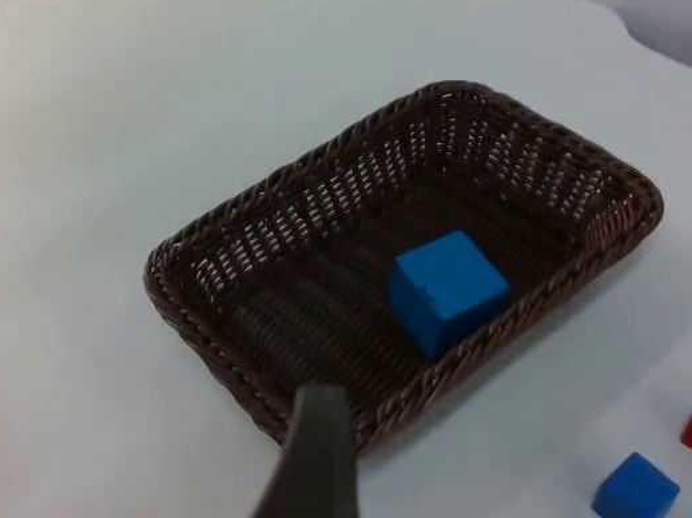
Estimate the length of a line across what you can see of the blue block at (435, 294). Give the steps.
Real size ≈ 6.9 cm
Endpoints: (399, 321), (486, 258)
Size in the image = √((486 - 399)² + (321 - 258)²) = 107 px
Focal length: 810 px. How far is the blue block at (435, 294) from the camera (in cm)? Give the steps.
Distance from the camera = focal length · real size / size in the image = 810 · 6.9 / 107 = 52.2 cm
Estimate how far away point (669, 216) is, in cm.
60.3
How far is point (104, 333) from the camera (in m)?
0.572
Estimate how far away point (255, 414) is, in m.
0.439
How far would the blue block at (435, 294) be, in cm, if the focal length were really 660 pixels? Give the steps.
Distance from the camera = focal length · real size / size in the image = 660 · 6.9 / 107 = 42.6 cm
